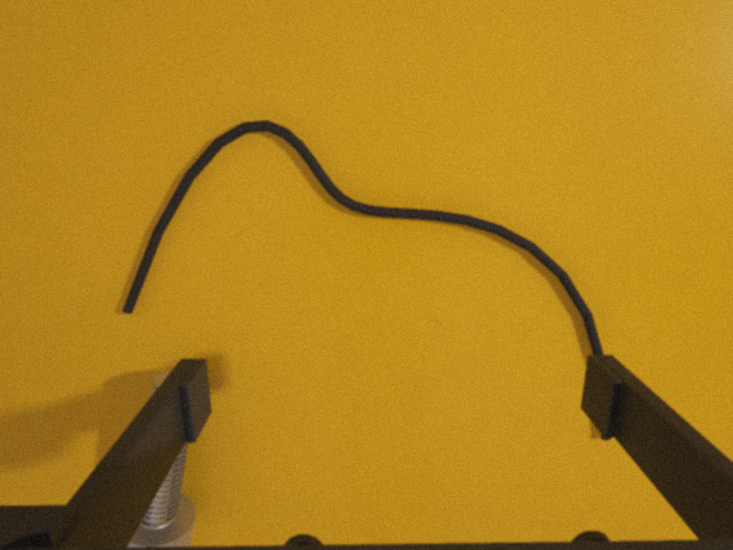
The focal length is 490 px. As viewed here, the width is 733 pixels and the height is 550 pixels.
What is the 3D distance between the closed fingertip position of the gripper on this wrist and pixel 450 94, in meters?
0.13

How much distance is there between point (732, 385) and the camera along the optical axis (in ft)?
0.81

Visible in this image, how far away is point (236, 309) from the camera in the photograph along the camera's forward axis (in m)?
0.24

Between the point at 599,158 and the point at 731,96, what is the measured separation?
5.9 centimetres

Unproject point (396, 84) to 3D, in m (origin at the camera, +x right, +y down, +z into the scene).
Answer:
(0.013, -0.082, 0.210)

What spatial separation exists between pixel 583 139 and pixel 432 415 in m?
0.15

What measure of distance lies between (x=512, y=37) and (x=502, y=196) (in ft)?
0.22

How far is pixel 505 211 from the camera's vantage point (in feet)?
0.73

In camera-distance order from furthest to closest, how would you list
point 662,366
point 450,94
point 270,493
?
point 270,493
point 662,366
point 450,94

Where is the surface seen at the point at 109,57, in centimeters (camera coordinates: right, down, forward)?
(-11.0, -9.3, 20.9)

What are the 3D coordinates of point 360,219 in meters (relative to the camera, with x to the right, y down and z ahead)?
(-0.003, -0.026, 0.226)

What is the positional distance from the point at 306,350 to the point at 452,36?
0.16m

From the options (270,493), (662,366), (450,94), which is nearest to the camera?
(450,94)

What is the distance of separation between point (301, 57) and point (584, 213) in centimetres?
14.4

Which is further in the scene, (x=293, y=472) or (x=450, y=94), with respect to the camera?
(x=293, y=472)

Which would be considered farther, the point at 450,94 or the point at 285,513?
the point at 285,513

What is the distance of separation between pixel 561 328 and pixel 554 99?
10.7 cm

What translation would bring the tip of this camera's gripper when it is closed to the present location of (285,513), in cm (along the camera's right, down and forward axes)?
(-5.3, 10.2, 13.3)

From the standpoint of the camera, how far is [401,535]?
0.897ft

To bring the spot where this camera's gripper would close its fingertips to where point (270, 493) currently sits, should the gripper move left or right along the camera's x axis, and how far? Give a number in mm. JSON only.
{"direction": "left", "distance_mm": 61}

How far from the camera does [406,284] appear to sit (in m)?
0.23

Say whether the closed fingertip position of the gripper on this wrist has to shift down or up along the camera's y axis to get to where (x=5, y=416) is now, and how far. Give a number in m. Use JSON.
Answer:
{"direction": "down", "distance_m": 0.044}

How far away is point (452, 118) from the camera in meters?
0.21

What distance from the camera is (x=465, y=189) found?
222 mm

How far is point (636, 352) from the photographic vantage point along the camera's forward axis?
0.794 ft

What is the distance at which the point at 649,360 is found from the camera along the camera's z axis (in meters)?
0.24
